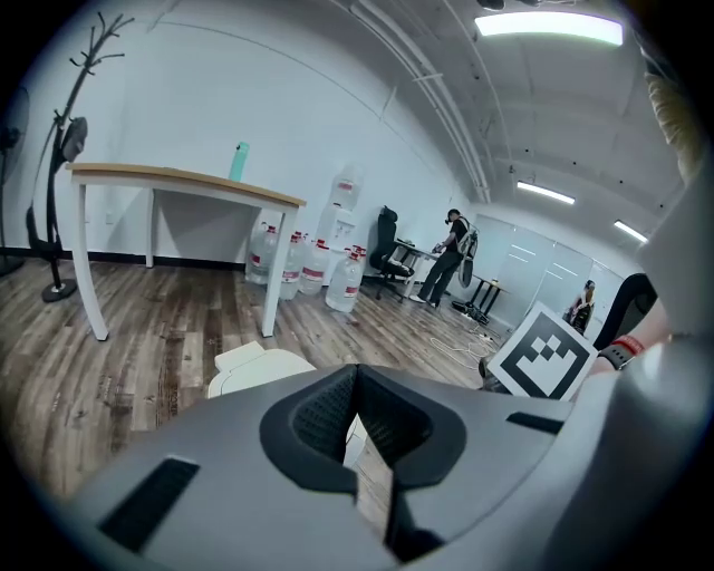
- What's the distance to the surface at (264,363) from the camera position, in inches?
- Its depth is about 13.5 in.
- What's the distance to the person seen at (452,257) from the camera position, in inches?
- Its depth is about 107.8 in.
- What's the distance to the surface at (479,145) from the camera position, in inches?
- Its depth is about 122.0 in.
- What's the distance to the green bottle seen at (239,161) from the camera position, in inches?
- Its depth is about 27.8 in.
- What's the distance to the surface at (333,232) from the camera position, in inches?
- Its depth is about 74.7 in.
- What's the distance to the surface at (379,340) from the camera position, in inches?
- Its depth is about 56.0 in.
